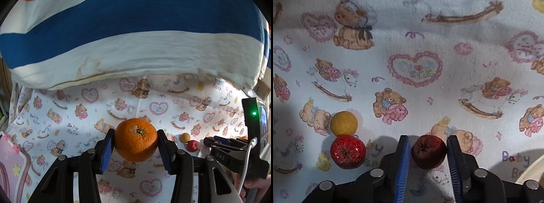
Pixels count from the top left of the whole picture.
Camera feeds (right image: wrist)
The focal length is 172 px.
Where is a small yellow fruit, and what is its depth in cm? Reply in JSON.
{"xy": [343, 123], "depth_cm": 11.9}
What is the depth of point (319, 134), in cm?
12.7
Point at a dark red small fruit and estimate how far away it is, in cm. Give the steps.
Position in the image: (428, 151)
Endpoints: (416, 140), (441, 164)
Size in pixels = sqrt((441 - 416)**2 + (164 - 140)**2) = 35 px
Real size ~ 2.3 cm
Depth = focal length * real size / size in pixels = 172 * 2.3 / 35 = 11.3 cm
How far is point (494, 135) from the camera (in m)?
0.129
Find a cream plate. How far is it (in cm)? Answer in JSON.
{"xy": [537, 166], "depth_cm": 11.7}
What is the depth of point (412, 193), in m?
0.108
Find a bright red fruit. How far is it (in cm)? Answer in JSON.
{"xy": [348, 151], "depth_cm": 10.5}
